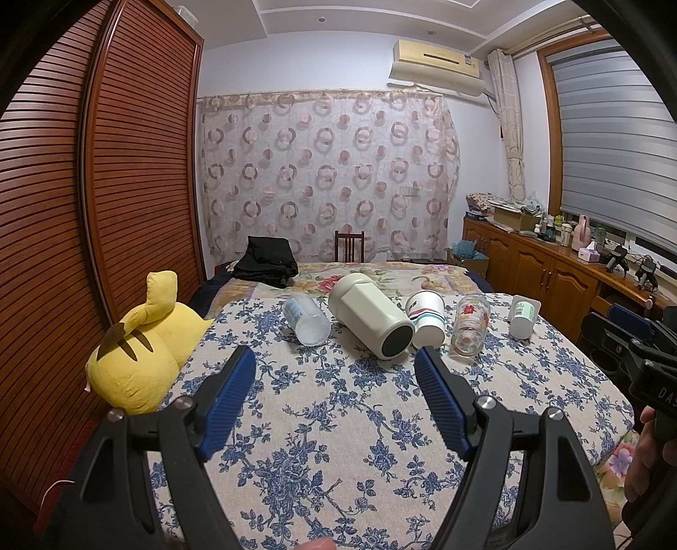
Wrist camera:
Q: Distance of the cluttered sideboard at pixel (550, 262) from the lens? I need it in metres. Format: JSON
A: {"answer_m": 1.161}
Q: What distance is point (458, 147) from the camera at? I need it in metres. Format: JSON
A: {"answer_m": 1.940}
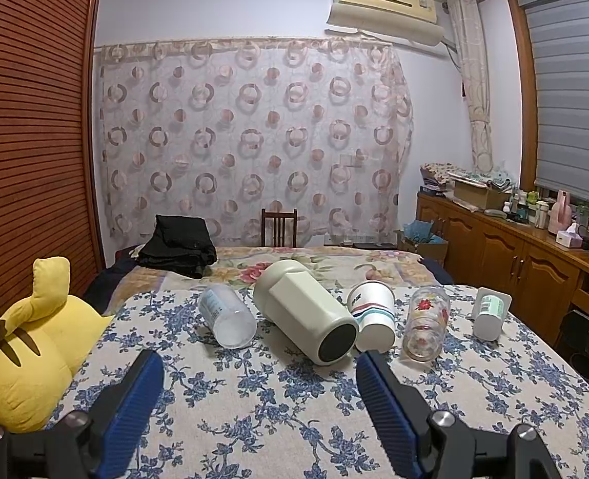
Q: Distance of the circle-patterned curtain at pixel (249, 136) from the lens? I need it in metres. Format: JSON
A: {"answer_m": 2.070}
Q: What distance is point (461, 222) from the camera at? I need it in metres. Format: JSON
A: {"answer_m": 1.824}
